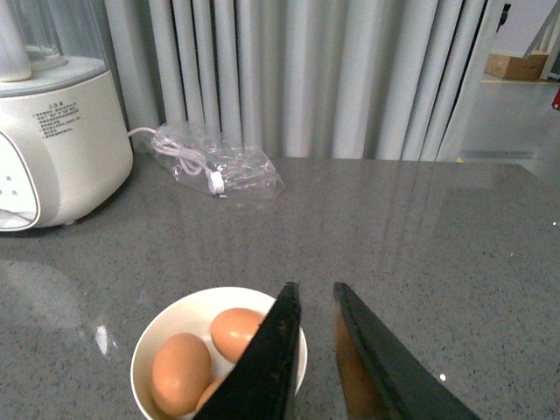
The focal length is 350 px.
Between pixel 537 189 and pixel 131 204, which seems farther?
pixel 537 189

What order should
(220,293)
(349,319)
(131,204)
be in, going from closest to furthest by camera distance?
(349,319), (220,293), (131,204)

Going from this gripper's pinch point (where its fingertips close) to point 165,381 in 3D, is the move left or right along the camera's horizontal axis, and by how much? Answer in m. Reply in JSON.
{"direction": "left", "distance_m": 0.084}

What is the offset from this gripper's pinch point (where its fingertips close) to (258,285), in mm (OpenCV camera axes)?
(-31, 52, 262)

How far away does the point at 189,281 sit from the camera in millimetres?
365

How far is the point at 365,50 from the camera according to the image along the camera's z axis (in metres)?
0.54

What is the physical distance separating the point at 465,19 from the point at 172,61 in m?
0.45

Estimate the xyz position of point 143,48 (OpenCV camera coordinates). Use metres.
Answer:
(-0.223, -0.270, 0.562)

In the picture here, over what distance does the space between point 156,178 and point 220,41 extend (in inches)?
9.34

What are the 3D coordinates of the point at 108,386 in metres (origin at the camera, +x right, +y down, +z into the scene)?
(-0.133, 0.132, 0.265)

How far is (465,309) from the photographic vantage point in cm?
33.8

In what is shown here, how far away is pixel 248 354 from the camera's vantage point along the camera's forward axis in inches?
2.74

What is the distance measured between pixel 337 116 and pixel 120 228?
0.41m

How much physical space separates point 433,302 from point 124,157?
439mm

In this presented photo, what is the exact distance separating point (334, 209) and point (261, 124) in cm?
23.2

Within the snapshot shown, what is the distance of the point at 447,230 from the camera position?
1.484ft

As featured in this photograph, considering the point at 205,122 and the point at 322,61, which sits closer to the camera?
the point at 322,61

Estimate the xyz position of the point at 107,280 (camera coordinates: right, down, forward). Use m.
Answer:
(-0.182, 0.069, 0.363)

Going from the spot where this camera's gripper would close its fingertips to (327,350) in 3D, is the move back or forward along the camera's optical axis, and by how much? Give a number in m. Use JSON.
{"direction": "forward", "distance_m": 0.196}

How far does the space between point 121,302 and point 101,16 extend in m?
0.45

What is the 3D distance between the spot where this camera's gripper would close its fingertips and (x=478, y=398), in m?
0.25

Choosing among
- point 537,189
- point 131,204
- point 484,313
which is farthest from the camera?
point 537,189

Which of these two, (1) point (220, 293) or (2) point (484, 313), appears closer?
(1) point (220, 293)

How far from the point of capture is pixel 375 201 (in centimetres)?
51.4

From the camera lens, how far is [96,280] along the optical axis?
36.1cm

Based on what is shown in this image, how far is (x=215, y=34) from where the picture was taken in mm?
537

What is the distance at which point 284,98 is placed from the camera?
1.997 feet
